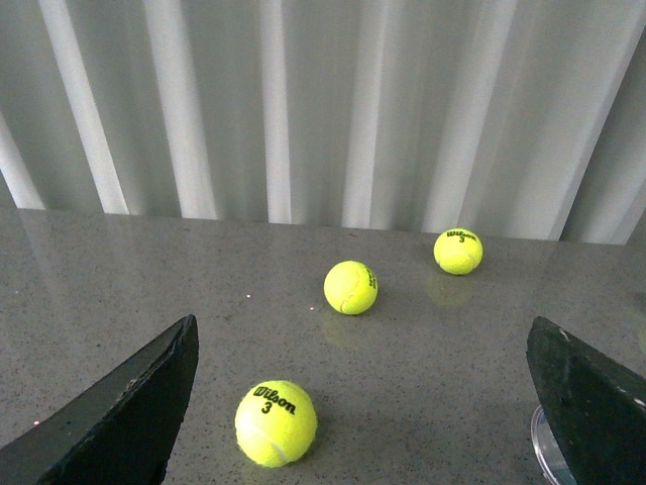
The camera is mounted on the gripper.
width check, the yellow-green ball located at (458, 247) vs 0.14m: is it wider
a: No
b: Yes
a
